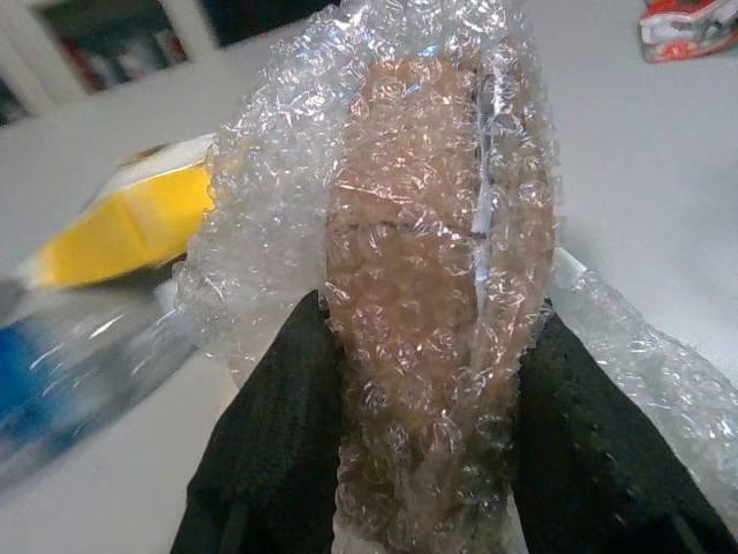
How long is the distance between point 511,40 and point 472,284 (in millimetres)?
53

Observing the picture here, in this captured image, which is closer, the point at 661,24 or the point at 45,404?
the point at 45,404

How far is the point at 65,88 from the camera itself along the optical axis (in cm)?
93.1

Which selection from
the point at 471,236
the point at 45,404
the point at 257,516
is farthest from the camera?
the point at 45,404

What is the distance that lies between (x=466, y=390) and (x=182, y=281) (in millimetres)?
79

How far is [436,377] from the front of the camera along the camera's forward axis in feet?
0.24

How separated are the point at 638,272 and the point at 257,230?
148 millimetres

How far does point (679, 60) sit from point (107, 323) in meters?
0.36

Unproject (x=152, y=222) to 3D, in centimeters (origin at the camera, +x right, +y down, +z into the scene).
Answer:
(-8.5, -2.1, 18.0)

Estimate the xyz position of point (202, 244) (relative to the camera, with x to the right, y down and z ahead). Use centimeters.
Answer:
(-4.2, -0.8, 11.6)

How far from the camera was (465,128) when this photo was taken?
8.6 centimetres

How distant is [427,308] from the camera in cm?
7.7

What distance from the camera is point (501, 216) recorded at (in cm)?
7.9

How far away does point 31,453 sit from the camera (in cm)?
17.5

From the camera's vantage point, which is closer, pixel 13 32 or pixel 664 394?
pixel 664 394

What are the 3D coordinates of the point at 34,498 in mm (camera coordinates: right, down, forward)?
(-126, 82, 172)

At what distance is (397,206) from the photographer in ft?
0.26

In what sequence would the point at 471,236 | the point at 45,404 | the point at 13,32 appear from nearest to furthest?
the point at 471,236 → the point at 45,404 → the point at 13,32

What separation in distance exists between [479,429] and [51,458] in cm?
18.4

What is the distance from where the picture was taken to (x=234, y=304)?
0.11 metres

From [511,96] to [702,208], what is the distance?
157 mm

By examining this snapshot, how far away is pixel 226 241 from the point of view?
0.368 feet

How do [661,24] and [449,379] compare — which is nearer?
[449,379]
